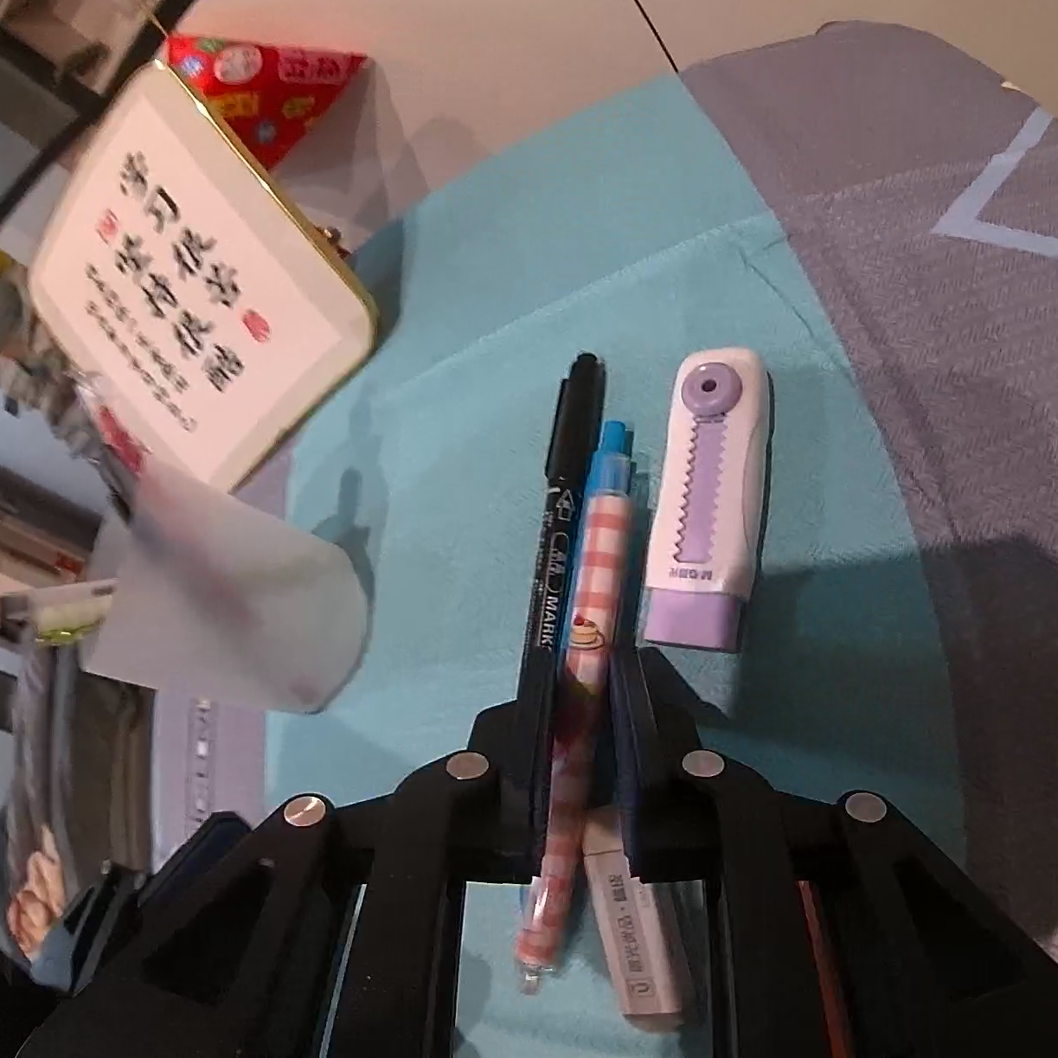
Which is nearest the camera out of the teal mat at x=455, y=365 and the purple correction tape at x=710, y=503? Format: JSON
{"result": "purple correction tape"}
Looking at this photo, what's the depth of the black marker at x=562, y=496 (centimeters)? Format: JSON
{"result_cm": 15.0}
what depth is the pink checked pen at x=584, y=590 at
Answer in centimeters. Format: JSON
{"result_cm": 12.8}
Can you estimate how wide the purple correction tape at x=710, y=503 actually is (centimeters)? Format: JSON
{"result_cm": 2.6}
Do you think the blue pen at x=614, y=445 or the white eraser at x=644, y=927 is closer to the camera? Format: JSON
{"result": "white eraser"}
